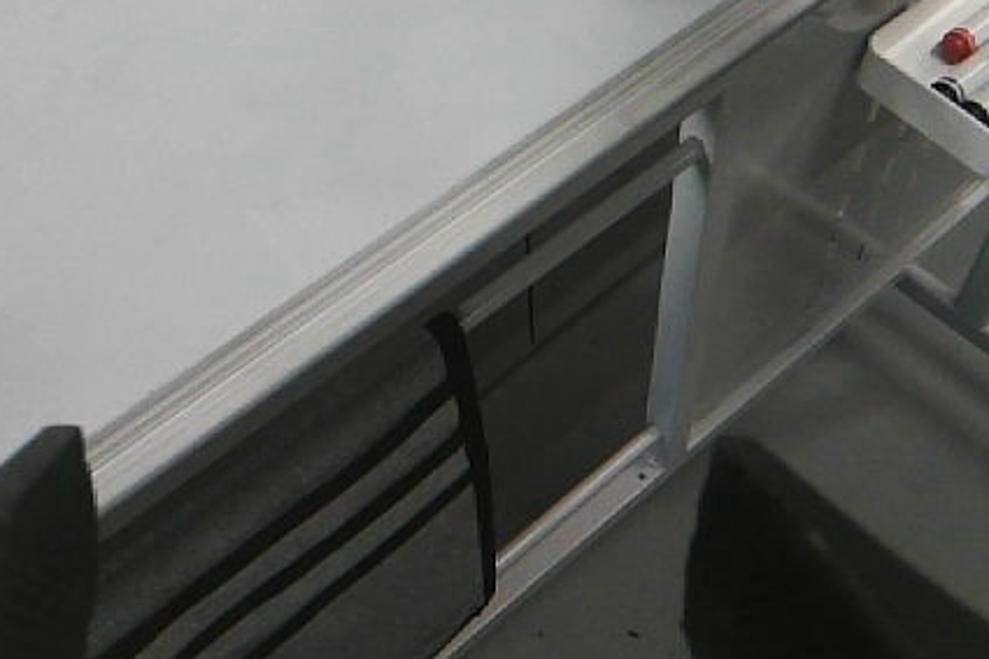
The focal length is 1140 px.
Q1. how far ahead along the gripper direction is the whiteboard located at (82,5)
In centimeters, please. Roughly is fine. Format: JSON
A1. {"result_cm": 18}

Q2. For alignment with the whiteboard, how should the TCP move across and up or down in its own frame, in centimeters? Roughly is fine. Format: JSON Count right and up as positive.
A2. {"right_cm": -7, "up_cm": 2}

